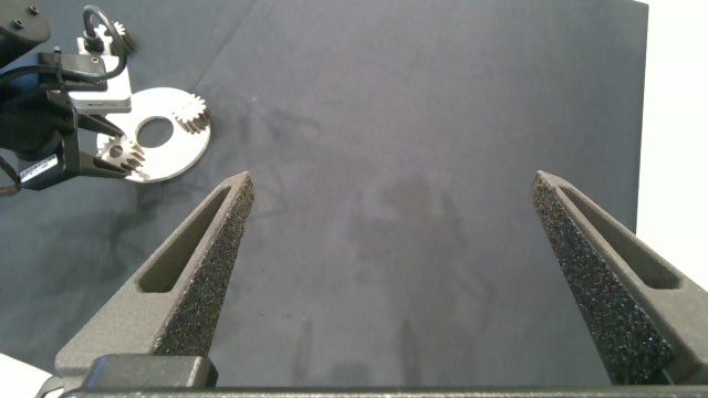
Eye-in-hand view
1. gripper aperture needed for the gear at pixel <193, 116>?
1.6 inches.
